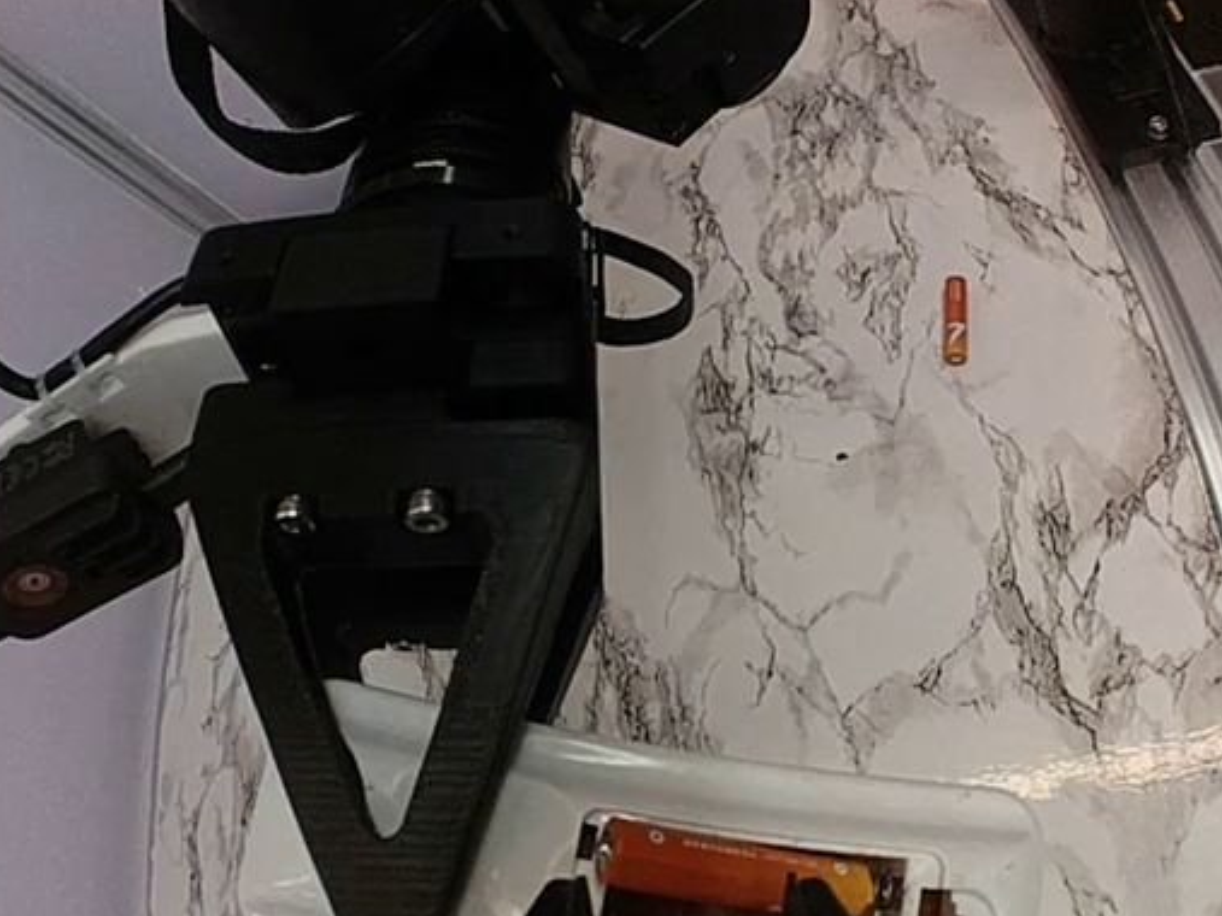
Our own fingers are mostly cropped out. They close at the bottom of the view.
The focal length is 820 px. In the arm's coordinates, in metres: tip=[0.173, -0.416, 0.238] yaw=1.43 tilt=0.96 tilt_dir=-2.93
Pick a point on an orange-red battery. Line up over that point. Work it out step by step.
Orange-red battery: pixel (955, 312)
Spot straight below the gripper: (740, 906)
Error right in the image ≈ 0.035 m
Error up in the image ≈ 0.232 m
Image right, in the arm's axes = (cos(yaw), sin(yaw)) = (cos(1.43), sin(1.43)) = (0.140, 0.990)
Image up, in the arm's axes = (-sin(yaw), cos(yaw)) = (-0.990, 0.140)
Move = error right × image right + error up × image up = 0.035 × (0.140, 0.990) + 0.232 × (-0.990, 0.140) = (-0.225, 0.067) m
New position = tip + move = (0.173, -0.416) + (-0.225, 0.067) = (-0.052, -0.349) m
Length of the move = √((-0.225)² + 0.067²) = 0.235 m
Already lined up (within 0.02 m)? 0.235 ≥ 0.02, so no
